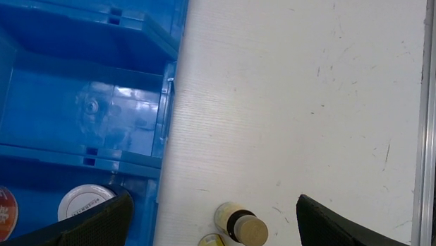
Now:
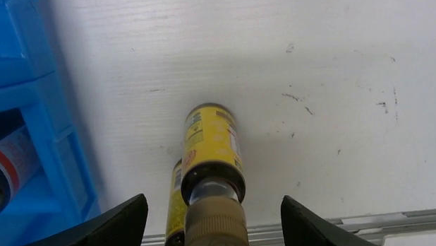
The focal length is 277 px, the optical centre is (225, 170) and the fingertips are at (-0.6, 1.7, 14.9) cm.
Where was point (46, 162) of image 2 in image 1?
[145, 216]
